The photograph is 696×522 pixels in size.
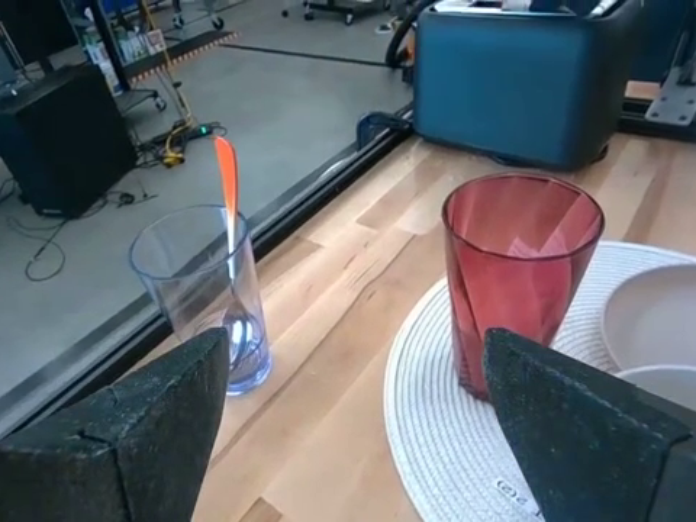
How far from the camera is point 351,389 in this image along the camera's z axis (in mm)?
391

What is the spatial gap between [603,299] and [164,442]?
0.447m

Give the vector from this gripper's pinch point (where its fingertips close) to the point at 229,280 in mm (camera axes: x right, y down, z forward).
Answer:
(-84, -7, 210)

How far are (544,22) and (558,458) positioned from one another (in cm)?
54.0

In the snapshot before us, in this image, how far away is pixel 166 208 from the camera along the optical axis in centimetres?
225.4

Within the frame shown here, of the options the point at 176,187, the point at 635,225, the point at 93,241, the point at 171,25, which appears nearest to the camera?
the point at 635,225

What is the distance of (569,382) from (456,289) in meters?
0.230

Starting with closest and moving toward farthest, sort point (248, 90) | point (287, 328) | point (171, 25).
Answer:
point (287, 328) → point (248, 90) → point (171, 25)

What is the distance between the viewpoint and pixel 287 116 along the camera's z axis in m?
2.989

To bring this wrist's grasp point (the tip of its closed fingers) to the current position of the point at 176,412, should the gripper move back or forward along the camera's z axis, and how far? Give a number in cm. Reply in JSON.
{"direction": "back", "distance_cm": 3.4}

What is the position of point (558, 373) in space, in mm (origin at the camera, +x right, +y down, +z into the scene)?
(36, 19, 82)

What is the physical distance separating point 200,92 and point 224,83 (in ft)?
0.659

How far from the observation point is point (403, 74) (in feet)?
10.960

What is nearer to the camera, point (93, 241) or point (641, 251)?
point (641, 251)

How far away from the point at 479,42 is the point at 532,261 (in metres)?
0.393

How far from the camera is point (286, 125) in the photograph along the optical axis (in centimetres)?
289.5

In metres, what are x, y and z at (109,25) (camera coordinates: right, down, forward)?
(-1.611, -1.591, 3.051)

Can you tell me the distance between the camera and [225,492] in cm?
33.3

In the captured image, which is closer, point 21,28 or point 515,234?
point 515,234

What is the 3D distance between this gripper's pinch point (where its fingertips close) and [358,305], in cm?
35.4

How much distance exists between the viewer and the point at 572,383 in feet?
0.258

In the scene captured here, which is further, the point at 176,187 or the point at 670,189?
the point at 176,187

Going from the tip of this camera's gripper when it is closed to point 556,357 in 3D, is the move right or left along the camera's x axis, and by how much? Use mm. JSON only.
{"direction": "right", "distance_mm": 37}

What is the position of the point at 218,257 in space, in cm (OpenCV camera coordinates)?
(-10.4, -0.3, 37.0)

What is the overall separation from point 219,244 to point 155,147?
2.703 m

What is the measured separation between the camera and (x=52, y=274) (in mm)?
1938

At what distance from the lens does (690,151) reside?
615 mm
